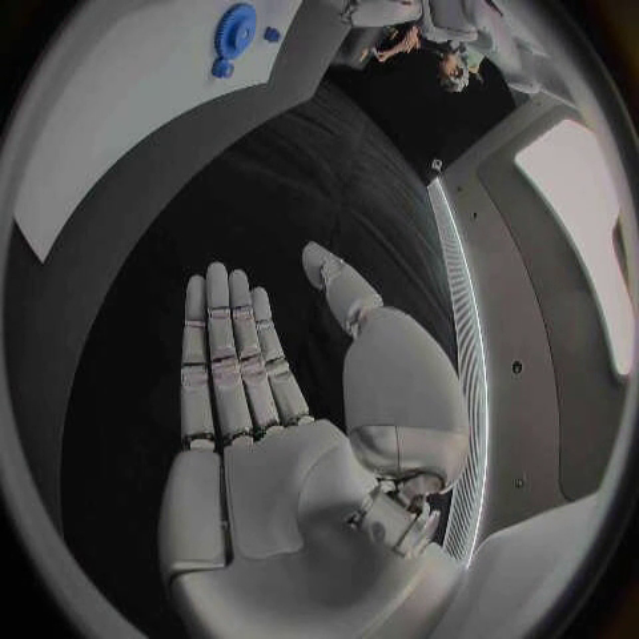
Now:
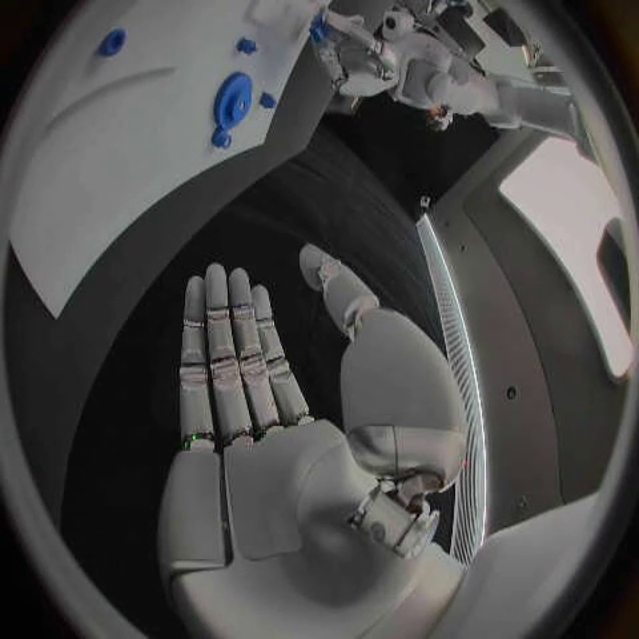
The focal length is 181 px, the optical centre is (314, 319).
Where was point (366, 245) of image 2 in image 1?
[375, 203]
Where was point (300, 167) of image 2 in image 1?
[305, 121]
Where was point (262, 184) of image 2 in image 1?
[266, 137]
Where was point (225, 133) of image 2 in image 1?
[227, 62]
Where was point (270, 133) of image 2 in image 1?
[275, 71]
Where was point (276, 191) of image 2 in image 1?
[280, 144]
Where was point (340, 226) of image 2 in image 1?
[348, 182]
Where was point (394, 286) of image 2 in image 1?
[403, 247]
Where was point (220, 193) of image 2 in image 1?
[221, 132]
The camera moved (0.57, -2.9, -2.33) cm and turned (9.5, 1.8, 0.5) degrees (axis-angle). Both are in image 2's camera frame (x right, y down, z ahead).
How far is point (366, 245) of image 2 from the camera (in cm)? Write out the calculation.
Same point in image 1: (375, 203)
Lens distortion: too large to triangulate
Depth by eye: about 137.0 cm
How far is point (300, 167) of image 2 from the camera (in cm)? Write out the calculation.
Same point in image 1: (305, 121)
Lens distortion: too large to triangulate
Depth by eye: about 129.5 cm
